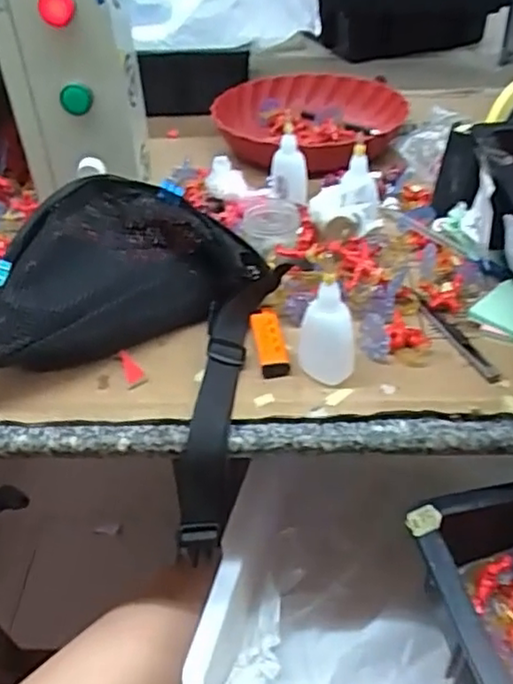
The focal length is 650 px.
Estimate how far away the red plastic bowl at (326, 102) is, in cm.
85.6
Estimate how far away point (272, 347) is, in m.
0.517
